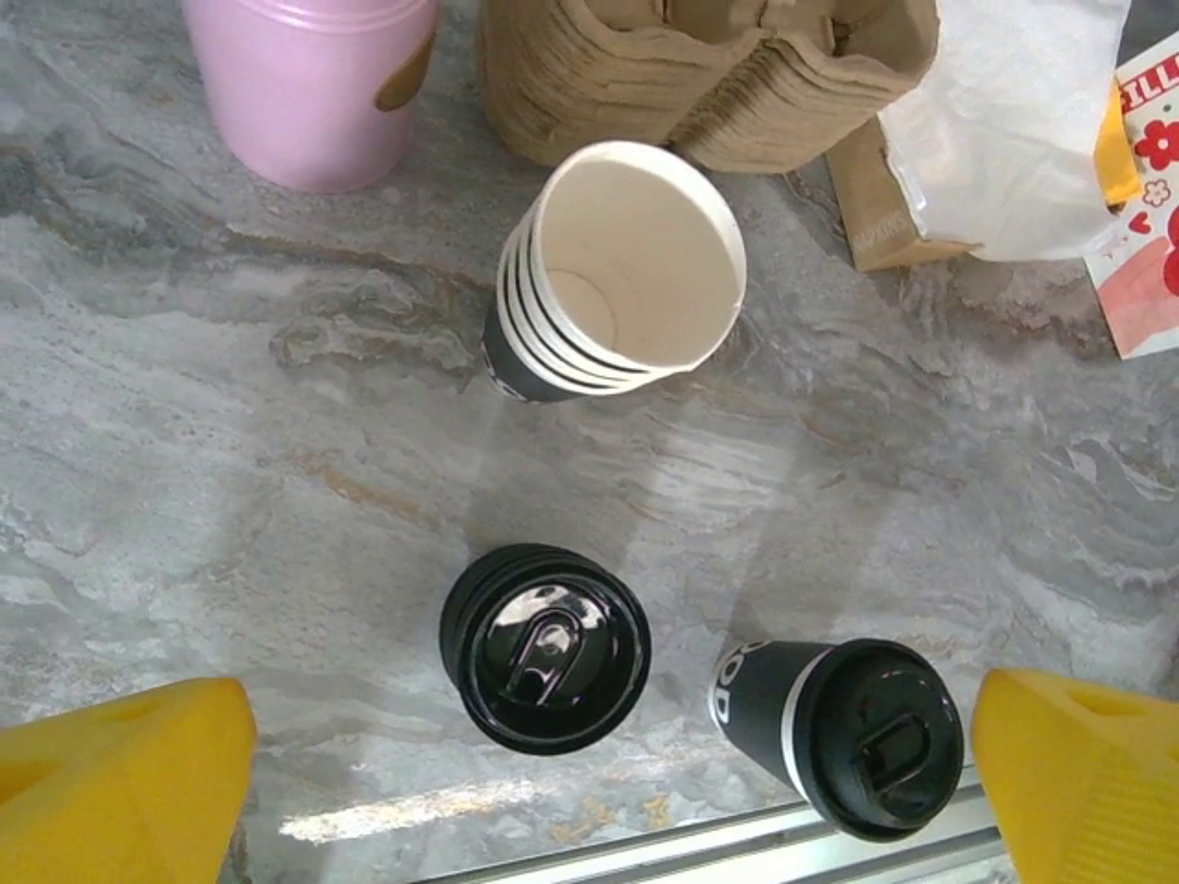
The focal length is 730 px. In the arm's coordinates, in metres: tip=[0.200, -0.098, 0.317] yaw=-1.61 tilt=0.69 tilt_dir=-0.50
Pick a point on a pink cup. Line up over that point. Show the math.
Pink cup: pixel (314, 81)
Spot straight below the gripper: (406, 601)
Error right in the picture: about -0.054 m
Error up in the picture: about 0.214 m
Picture right, in the arm's axes = (cos(yaw), sin(yaw)) = (cos(-1.61), sin(-1.61)) = (-0.039, -0.999)
Picture up, in the arm's axes = (-sin(yaw), cos(yaw)) = (0.999, -0.039)
Move = error right * picture right + error up * picture up = -0.054 * (-0.039, -0.999) + 0.214 * (0.999, -0.039) = (0.216, 0.046) m
Goal = tip + move = (0.200, -0.098) + (0.216, 0.046) = (0.416, -0.052) m
Distance to move = sqrt(0.216^2 + 0.046^2) = 0.221 m
Lined up already (within 0.02 m)? 0.221 >= 0.02, so no
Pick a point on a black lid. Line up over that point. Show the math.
Black lid: pixel (887, 726)
Spot straight below the gripper: (406, 601)
Error right in the picture: about 0.199 m
Error up in the picture: about -0.053 m
Picture right, in the arm's axes = (cos(yaw), sin(yaw)) = (cos(-1.61), sin(-1.61)) = (-0.039, -0.999)
Picture up, in the arm's axes = (-sin(yaw), cos(yaw)) = (0.999, -0.039)
Move = error right * picture right + error up * picture up = 0.199 * (-0.039, -0.999) + (-0.053) * (0.999, -0.039) = (-0.061, -0.197) m
Goal = tip + move = (0.200, -0.098) + (-0.061, -0.197) = (0.139, -0.295) m
Distance to move = sqrt((-0.061)^2 + (-0.197)^2) = 0.206 m
Lined up already (within 0.02 m)? 0.206 >= 0.02, so no
